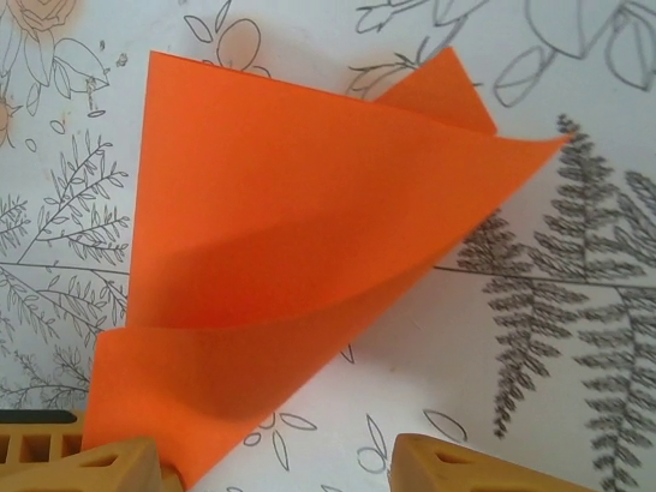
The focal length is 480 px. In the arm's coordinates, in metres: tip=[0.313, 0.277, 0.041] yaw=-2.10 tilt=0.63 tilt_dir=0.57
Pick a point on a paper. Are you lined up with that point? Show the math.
Paper: pixel (284, 228)
Where the gripper would land if it went straight down: (334, 410)
Offset right in the picture ≈ -0.010 m
Offset up in the picture ≈ 0.044 m
Picture right, in the arm's axes = (cos(yaw), sin(yaw)) = (cos(-2.10), sin(-2.10)) = (-0.505, -0.863)
Picture up, in the arm's axes = (-sin(yaw), cos(yaw)) = (0.863, -0.505)
Move = offset right * picture right + offset up * picture up = -0.010 * (-0.505, -0.863) + 0.044 * (0.863, -0.505) = (0.043, -0.014) m
New position = tip + move = (0.313, 0.277) + (0.043, -0.014) = (0.356, 0.263) m
Distance to move = sqrt(0.043^2 + (-0.014)^2) = 0.045 m
Lined up (within 0.02 m)? 0.045 >= 0.02, so no
